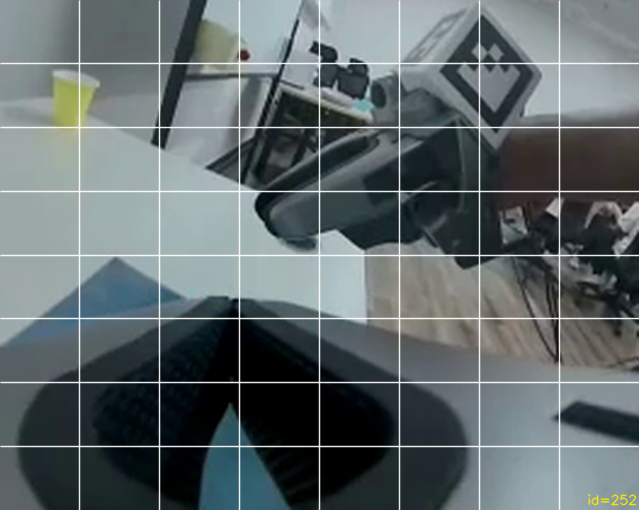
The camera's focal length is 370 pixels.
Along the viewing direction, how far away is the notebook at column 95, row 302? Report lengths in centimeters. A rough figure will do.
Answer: 23 cm.
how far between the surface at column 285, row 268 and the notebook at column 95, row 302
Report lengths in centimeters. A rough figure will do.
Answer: 20 cm.
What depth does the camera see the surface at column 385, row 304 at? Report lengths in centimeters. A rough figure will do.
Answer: 198 cm.
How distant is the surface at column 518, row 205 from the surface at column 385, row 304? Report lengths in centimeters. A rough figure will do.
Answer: 176 cm.
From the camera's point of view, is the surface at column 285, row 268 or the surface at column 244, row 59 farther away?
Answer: The surface at column 244, row 59.
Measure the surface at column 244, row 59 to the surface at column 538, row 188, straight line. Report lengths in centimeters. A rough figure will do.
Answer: 74 cm.
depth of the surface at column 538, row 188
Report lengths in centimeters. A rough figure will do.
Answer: 25 cm.
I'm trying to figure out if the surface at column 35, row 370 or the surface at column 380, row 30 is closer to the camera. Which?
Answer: The surface at column 35, row 370.
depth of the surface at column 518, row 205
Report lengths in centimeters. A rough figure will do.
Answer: 25 cm.
